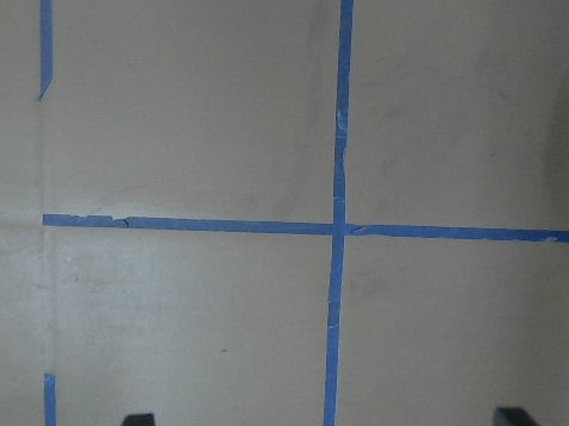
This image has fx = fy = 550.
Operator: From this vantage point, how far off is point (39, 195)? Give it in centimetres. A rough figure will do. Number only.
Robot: 47
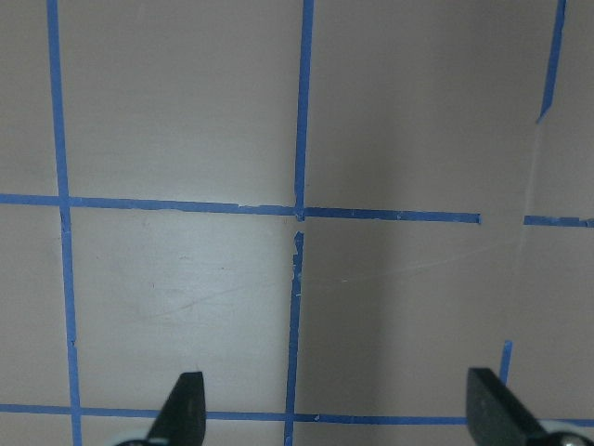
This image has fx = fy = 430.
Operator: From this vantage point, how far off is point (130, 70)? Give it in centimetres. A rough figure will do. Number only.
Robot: 42
